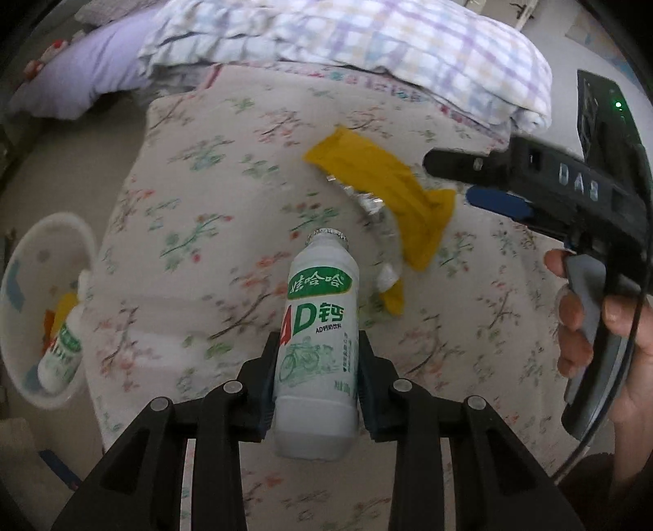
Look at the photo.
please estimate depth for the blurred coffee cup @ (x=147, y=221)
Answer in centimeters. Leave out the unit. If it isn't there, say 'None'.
None
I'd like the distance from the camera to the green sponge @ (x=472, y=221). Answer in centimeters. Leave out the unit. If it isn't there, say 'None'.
None
Where in the image can you see a yellow wrapper? If it isn't there, say 'None'.
(x=380, y=180)
Tell me how far it is between pixel (x=385, y=254) and pixel (x=186, y=126). Answer in centimeters. Leave out the unit.
21.7
closer one? the flowered bed sheet @ (x=196, y=196) / pixel (x=251, y=104)
If it isn't there, say 'None'.
flowered bed sheet @ (x=196, y=196)
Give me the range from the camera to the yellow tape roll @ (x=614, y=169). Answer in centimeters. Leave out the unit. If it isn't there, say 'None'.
None
Which is farther out, pixel (x=336, y=137) or the white milk-drink bottle @ (x=318, y=327)? If it isn't there, say 'None'.
pixel (x=336, y=137)
